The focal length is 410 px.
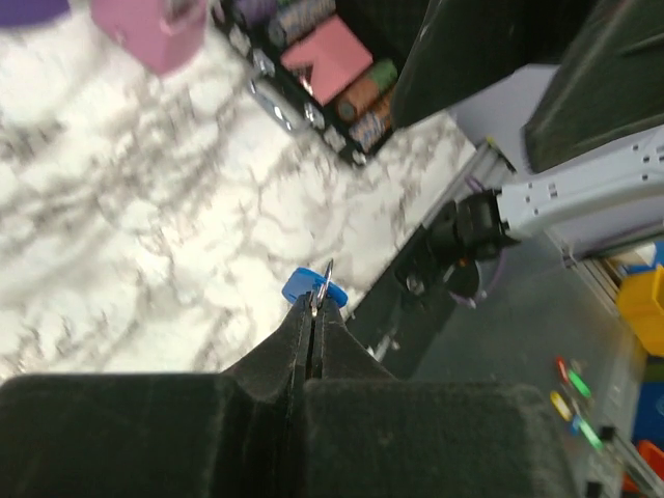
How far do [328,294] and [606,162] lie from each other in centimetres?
43.6

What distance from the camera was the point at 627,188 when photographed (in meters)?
0.423

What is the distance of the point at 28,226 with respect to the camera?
0.385 m

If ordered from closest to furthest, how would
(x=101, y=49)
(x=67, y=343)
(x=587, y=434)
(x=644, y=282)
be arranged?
(x=67, y=343) → (x=101, y=49) → (x=587, y=434) → (x=644, y=282)

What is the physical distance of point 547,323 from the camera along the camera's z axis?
0.745 meters

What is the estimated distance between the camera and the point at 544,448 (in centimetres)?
3.0

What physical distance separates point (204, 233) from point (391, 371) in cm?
30.0

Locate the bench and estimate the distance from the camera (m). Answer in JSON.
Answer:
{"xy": [125, 208], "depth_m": 0.434}

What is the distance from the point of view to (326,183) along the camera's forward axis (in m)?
0.580

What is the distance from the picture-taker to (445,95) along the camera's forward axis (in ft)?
0.569

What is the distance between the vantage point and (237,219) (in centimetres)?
49.6

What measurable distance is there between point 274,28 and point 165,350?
45.1cm

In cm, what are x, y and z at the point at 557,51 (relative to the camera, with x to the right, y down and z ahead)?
(9.7, -8.8, 17.5)

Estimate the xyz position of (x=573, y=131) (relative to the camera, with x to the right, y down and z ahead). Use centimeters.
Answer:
(6.5, -3.3, 11.0)

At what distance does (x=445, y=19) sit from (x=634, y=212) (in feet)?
2.465

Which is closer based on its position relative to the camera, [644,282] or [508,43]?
[508,43]

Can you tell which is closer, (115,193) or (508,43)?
(508,43)

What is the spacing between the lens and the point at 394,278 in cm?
59.2
